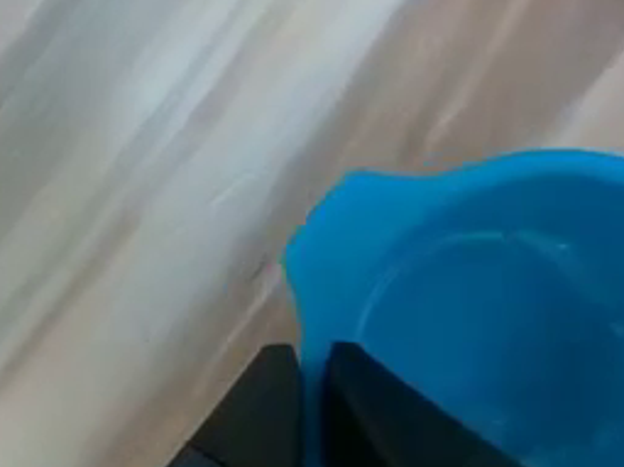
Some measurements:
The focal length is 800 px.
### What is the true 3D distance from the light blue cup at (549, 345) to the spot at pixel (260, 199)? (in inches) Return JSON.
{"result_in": 2.2}

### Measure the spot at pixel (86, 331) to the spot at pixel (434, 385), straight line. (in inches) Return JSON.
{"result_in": 2.5}

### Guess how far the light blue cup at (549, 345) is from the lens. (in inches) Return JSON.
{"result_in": 5.4}

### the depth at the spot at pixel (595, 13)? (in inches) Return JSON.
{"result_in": 5.8}

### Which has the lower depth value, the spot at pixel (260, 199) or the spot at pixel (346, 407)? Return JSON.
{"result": "spot at pixel (346, 407)"}

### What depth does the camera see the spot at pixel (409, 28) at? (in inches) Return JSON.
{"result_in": 5.8}

